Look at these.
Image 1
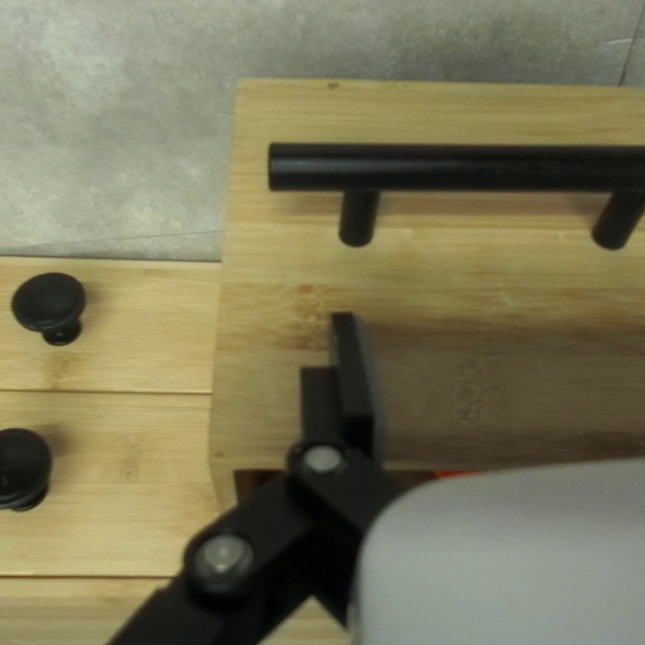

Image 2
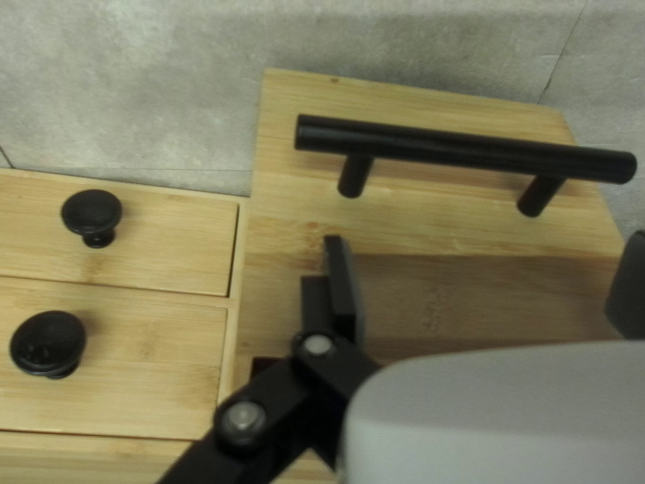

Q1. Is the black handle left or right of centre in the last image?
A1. Left

